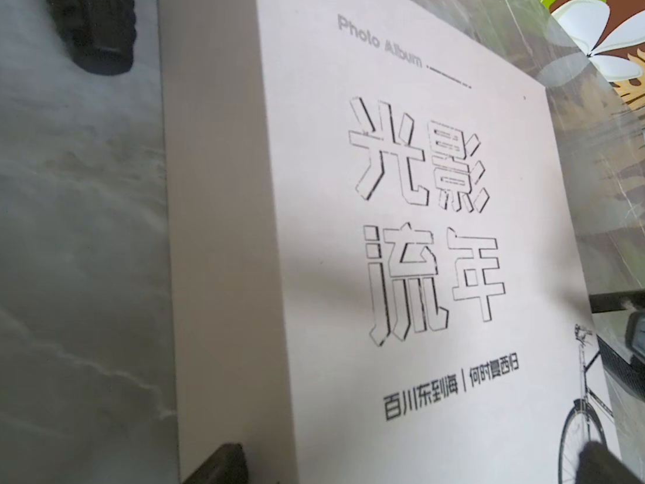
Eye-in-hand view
quick q: point column 576, row 68 under 0.2 metres from the cam? Format: JSON Answer: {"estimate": false}
What is the depth value of point column 477, row 322? Report lengths in metres. Format: JSON Answer: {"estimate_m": 0.137}
distance from point column 576, row 68 to point column 314, row 316? Report lengths in metres. Format: JSON Answer: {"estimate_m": 0.478}
what is distance of point column 41, row 277 to the camera
Report lengths in metres. Format: JSON Answer: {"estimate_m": 0.118}
Which one's nearer, point column 314, row 316 or point column 418, row 203? Format: JSON Answer: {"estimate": "point column 314, row 316"}
Tell me how far into the scene point column 401, row 429 sits, measured from the camera. Report lengths in metres. Format: JSON Answer: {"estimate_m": 0.110}
does point column 380, row 211 exceed 0.07 metres in distance from the camera
Format: JSON Answer: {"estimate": true}
Find the distance between point column 41, row 277 and point column 401, row 429. Report lengths in metres. Format: JSON Answer: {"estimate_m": 0.101}
